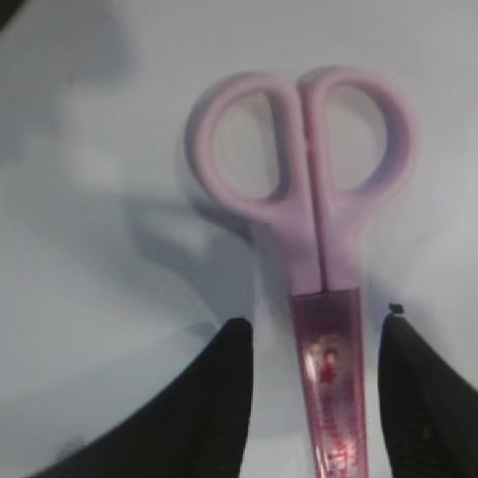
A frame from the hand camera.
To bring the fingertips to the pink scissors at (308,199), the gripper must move 0 cm left, 4 cm up and 1 cm forward.
